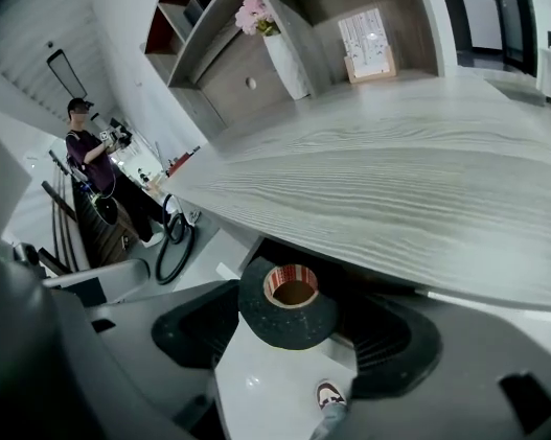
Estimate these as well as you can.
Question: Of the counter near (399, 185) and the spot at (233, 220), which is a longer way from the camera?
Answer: That's the spot at (233, 220).

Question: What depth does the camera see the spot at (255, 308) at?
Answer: It's about 87 millimetres away.

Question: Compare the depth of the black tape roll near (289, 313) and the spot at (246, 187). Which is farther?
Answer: The spot at (246, 187) is deeper.

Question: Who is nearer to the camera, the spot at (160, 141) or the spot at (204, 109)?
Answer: The spot at (204, 109) is in front.

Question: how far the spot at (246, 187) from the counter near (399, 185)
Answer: Estimated: 133 millimetres.

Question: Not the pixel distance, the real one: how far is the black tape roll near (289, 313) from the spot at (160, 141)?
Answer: Roughly 2876 millimetres in a straight line.

